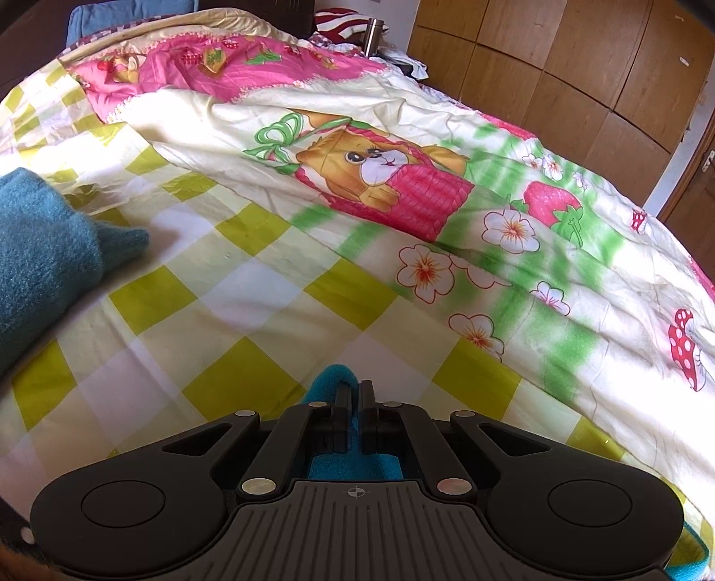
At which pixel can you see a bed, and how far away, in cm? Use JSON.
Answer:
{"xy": [250, 286], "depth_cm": 24.1}

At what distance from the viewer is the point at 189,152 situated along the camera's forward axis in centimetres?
35.7

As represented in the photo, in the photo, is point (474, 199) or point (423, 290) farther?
point (474, 199)

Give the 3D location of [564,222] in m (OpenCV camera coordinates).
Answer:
(0.290, -0.122, 0.393)

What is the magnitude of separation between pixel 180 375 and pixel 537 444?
0.639 feet

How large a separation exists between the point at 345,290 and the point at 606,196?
66.2 centimetres

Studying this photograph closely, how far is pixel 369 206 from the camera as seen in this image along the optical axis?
331 mm

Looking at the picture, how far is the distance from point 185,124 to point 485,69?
1.82m

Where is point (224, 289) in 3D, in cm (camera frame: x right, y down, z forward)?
(-10.0, -1.4, 23.5)

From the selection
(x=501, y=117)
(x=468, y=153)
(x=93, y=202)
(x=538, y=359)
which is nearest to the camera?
(x=538, y=359)

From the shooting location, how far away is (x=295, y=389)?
0.642 feet

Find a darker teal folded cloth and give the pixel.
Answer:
(45, 242)

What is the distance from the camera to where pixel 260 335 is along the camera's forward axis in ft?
0.70

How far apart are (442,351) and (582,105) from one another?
6.104 feet

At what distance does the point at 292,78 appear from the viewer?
615 mm

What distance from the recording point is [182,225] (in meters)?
0.27

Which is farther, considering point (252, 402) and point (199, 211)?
point (199, 211)

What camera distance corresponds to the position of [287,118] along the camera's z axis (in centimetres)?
37.3

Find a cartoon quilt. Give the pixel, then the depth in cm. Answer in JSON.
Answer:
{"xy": [384, 170], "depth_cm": 33.2}

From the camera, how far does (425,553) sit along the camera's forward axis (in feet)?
0.13
